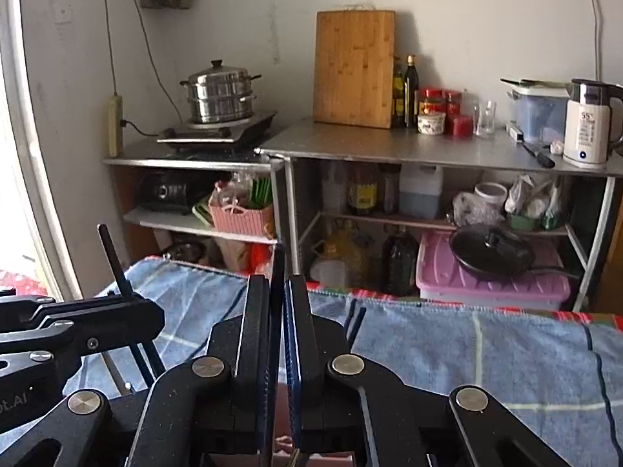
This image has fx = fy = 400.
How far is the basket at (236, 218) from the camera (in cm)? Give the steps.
Actual size ≈ 22.6 cm
Edge pixels: (209, 213), (274, 223)
Size in the image = sqrt((274 - 209)^2 + (223 - 213)^2) = 66 px
Distance = focal length * actual size / size in the image = 400 * 22.6 / 66 = 137.0 cm
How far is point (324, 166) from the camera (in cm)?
147.4
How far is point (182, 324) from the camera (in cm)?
49.8
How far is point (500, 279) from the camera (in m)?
1.041
